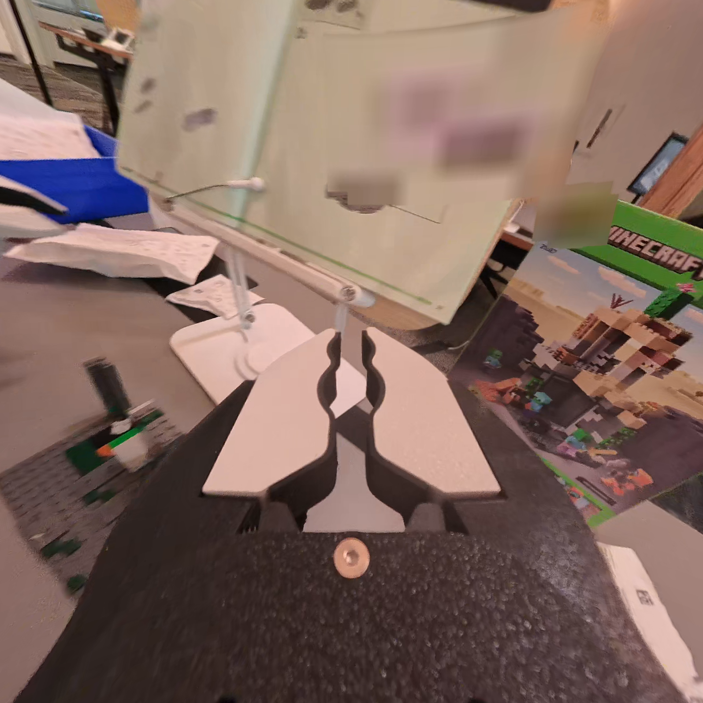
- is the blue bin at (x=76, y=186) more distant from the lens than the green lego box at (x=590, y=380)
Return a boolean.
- True
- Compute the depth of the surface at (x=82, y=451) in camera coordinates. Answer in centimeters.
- 25.5 cm, roughly.
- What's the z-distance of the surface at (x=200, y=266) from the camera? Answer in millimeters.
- It's roughly 464 mm from the lens.
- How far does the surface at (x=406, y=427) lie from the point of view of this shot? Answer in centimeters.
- Maybe 7.9 cm.
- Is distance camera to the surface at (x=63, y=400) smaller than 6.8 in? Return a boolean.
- False
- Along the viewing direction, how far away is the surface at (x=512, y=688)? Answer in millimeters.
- Approximately 37 mm.
